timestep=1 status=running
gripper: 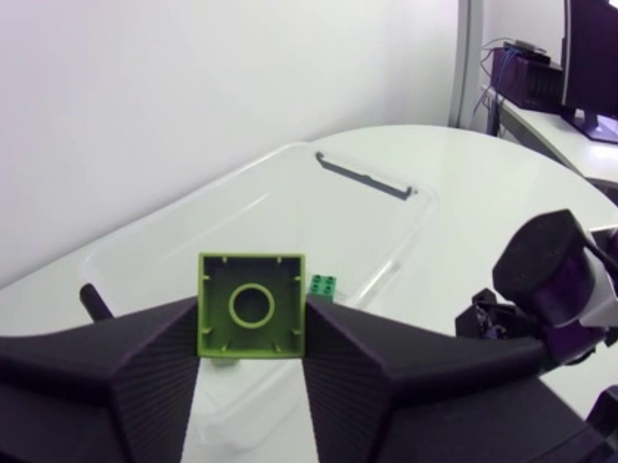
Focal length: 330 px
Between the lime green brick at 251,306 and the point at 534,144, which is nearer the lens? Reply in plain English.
The lime green brick at 251,306 is in front.
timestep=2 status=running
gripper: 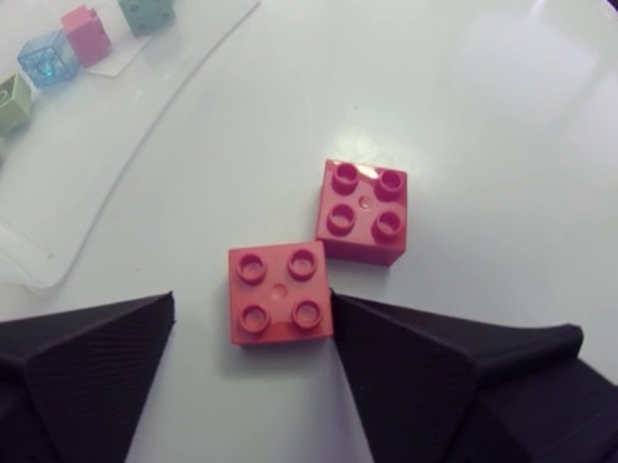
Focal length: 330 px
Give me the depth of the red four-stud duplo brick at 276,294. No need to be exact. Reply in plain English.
It's 4 inches away.
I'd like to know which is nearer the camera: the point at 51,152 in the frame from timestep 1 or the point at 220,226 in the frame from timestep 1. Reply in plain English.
Going with the point at 220,226 in the frame from timestep 1.
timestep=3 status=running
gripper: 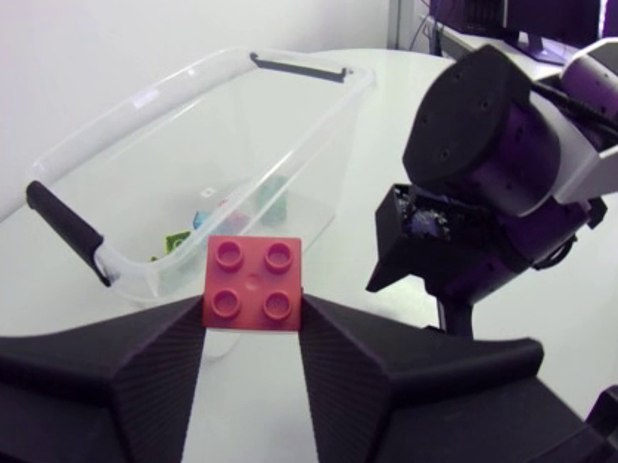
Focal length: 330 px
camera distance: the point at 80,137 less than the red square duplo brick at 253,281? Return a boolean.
False
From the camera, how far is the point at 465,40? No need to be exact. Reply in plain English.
40 inches from the camera.
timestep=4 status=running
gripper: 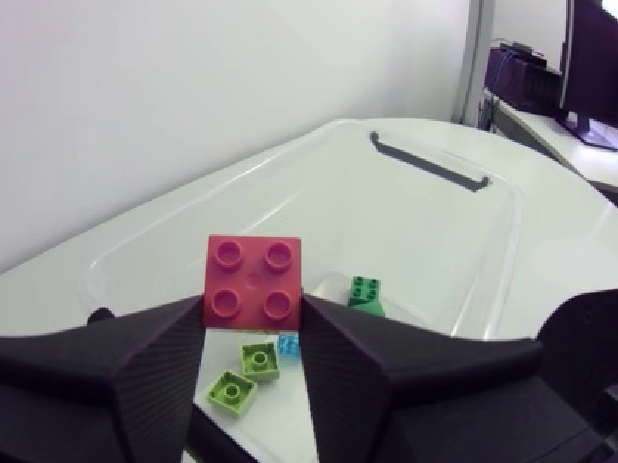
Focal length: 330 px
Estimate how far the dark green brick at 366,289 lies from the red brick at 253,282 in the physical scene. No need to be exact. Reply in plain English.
Close to 11 inches.
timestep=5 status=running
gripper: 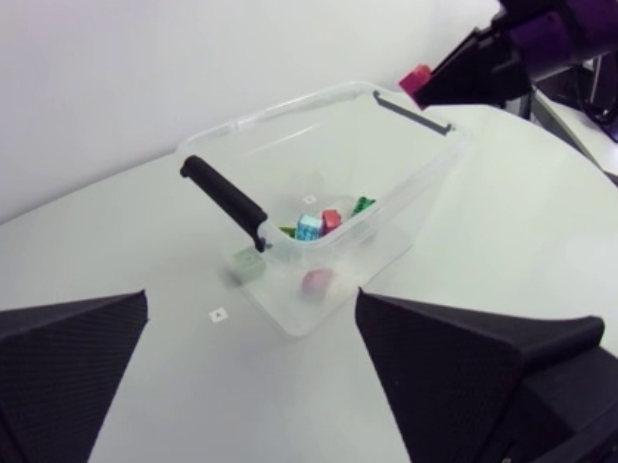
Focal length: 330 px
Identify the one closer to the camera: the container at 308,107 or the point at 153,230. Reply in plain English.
Pretty sure it's the container at 308,107.
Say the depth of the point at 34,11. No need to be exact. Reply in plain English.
Depth: 11 inches.
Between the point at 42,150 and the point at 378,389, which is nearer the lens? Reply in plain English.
The point at 378,389, it seems.
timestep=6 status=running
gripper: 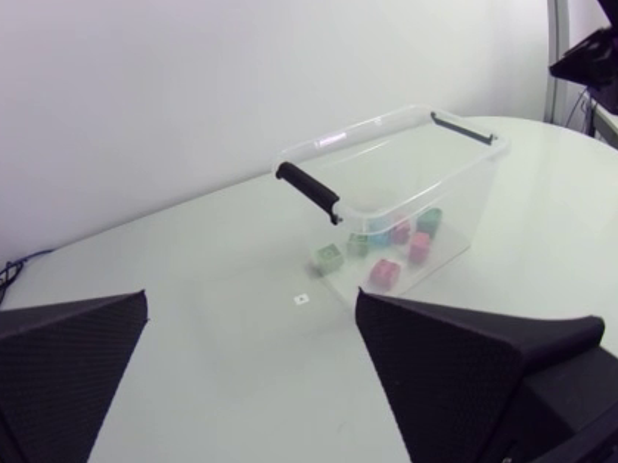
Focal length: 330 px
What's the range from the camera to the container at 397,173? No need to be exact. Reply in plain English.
Around 21 inches.
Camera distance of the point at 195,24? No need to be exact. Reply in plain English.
Around 20 inches.
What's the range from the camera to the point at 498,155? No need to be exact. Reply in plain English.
Estimated at 14 inches.
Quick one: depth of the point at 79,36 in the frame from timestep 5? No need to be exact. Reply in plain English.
About 14 inches.
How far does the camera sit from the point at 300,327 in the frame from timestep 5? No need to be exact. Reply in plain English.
Roughly 14 inches.
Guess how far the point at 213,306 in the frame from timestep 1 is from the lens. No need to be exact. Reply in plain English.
Around 4 inches.
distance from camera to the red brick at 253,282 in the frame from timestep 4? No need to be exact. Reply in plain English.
Approximately 4 inches.
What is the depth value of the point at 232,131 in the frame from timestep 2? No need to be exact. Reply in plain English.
6 inches, roughly.
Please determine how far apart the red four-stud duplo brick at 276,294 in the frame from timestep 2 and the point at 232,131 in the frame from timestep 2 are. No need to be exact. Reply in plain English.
3 inches
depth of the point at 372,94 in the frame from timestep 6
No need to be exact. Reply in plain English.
Roughly 30 inches from the viewpoint.
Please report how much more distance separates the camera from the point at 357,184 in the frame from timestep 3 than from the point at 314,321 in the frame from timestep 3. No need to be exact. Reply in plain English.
14 inches, approximately.
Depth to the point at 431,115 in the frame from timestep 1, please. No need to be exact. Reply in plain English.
Close to 48 inches.
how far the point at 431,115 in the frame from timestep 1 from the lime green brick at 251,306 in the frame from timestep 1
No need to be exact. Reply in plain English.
Best guess: 52 inches.
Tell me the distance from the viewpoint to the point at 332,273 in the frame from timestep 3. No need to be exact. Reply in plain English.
Close to 14 inches.
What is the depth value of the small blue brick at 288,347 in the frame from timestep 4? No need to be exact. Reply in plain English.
12 inches or so.
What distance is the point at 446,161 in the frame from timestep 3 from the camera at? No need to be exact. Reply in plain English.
Approximately 5 inches.
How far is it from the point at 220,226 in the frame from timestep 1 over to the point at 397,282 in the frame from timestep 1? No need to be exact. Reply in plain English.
Looks like 10 inches.
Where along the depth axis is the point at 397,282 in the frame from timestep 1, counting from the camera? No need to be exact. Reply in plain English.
About 18 inches from the camera.
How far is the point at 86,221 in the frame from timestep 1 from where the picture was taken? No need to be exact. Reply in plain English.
Close to 19 inches.
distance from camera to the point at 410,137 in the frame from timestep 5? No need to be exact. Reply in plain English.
I'd estimate 16 inches.
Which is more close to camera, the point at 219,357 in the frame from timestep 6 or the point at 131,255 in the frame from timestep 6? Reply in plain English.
The point at 219,357 in the frame from timestep 6 sits closer.
